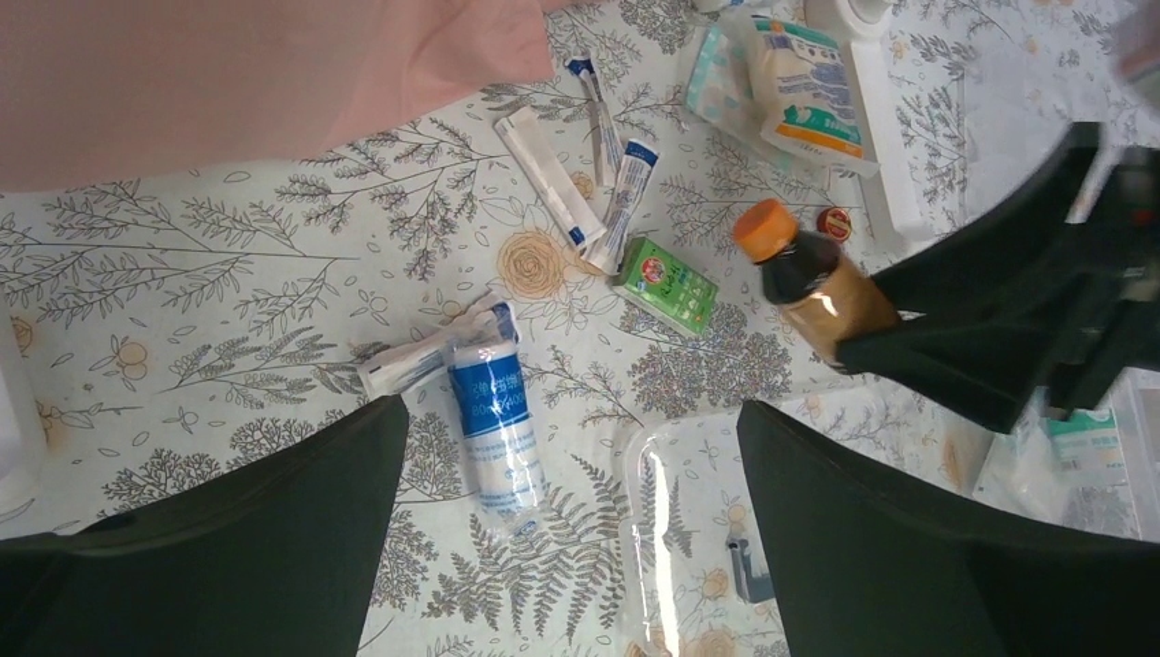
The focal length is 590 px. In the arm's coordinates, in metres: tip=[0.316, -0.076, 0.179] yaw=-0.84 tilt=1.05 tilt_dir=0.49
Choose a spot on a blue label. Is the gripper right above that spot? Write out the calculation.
Blue label: pixel (489, 382)
Where the gripper would land: (462, 410)
Offset right in the image ≈ 0.011 m
Offset up in the image ≈ 0.013 m
Image right, in the arm's axes = (cos(yaw), sin(yaw)) = (cos(-0.84), sin(-0.84)) = (0.667, -0.745)
Image up, in the arm's axes = (-sin(yaw), cos(yaw)) = (0.745, 0.667)
Move = offset right × image right + offset up × image up = 0.011 × (0.667, -0.745) + 0.013 × (0.745, 0.667) = (0.017, 0.000) m
Goal = tip + move = (0.316, -0.076) + (0.017, 0.000) = (0.333, -0.076) m
Length of the move = √(0.017² + 0.000²) = 0.017 m
Lined up (within 0.02 m)? 0.017 < 0.02, so yes
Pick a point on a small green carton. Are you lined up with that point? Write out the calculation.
Small green carton: pixel (658, 284)
Where the gripper would land: (462, 410)
Offset right in the image ≈ 0.111 m
Offset up in the image ≈ 0.073 m
Image right, in the arm's axes = (cos(yaw), sin(yaw)) = (cos(-0.84), sin(-0.84)) = (0.667, -0.745)
Image up, in the arm's axes = (-sin(yaw), cos(yaw)) = (0.745, 0.667)
Move = offset right × image right + offset up × image up = 0.111 × (0.667, -0.745) + 0.073 × (0.745, 0.667) = (0.128, -0.034) m
Goal = tip + move = (0.316, -0.076) + (0.128, -0.034) = (0.444, -0.110) m
Length of the move = √(0.128² + (-0.034)²) = 0.132 m
Lined up (within 0.02 m)? 0.132 ≥ 0.02, so no
